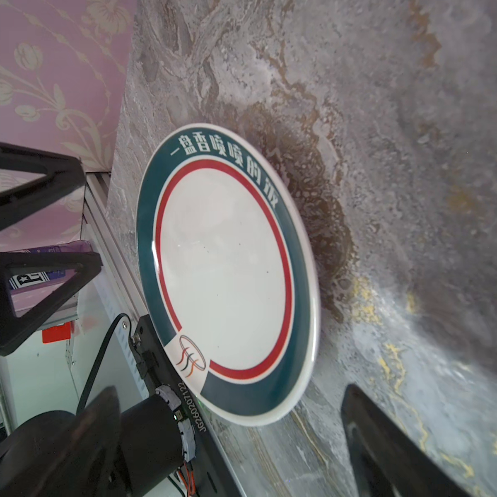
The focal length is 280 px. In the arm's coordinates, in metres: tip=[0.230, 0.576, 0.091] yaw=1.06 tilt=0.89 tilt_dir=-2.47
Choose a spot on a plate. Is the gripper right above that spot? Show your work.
Plate: pixel (224, 251)
Spot straight below the gripper: (309, 346)
Offset right in the image ~ -0.074 m
Offset up in the image ~ 0.030 m
Image right, in the arm's axes = (cos(yaw), sin(yaw)) = (cos(1.06), sin(1.06)) = (0.489, 0.872)
Image up, in the arm's axes = (-sin(yaw), cos(yaw)) = (-0.872, 0.489)
Move = offset right * image right + offset up * image up = -0.074 * (0.489, 0.872) + 0.030 * (-0.872, 0.489) = (-0.062, -0.050) m
Target = tip + move = (0.230, 0.576) + (-0.062, -0.050) = (0.168, 0.526) m
Length of the move = sqrt((-0.062)**2 + (-0.050)**2) = 0.080 m
Lined up (within 0.02 m)? 0.080 >= 0.02, so no
